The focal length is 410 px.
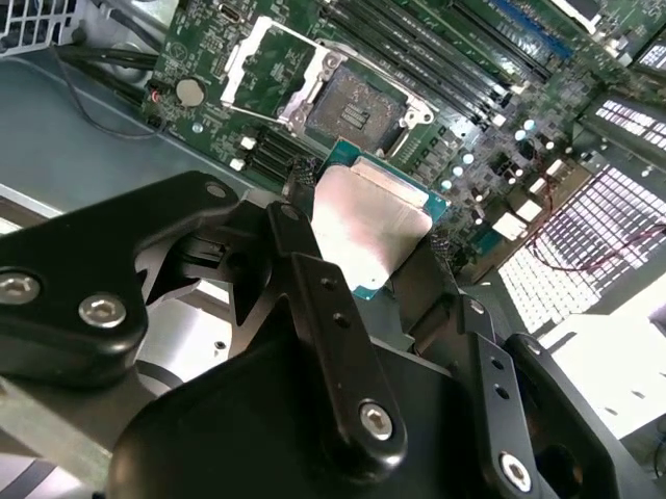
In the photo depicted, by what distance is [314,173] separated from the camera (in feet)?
0.463

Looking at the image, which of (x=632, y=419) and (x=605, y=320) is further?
(x=632, y=419)

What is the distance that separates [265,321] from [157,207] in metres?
0.034

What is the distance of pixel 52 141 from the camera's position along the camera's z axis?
0.791 ft

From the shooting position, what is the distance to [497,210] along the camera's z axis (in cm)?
33.5

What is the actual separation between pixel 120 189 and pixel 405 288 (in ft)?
0.606

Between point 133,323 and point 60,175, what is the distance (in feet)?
0.661

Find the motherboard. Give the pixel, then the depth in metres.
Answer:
[467,156], 0.319 metres

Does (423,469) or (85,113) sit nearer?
(423,469)

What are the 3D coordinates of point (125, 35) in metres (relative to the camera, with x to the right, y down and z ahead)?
(-0.154, -0.158, 0.305)

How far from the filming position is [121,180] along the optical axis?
0.823ft

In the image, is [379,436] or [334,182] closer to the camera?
[379,436]

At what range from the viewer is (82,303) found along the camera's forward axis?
62mm

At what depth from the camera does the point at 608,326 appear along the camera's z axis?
223 millimetres

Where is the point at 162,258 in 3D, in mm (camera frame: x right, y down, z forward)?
(-37, 2, 90)

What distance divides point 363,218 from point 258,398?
0.088 m

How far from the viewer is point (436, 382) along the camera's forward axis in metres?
0.086

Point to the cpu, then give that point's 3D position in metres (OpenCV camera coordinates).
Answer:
(368, 224), at (0.013, -0.008, 0.144)

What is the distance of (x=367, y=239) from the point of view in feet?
0.483
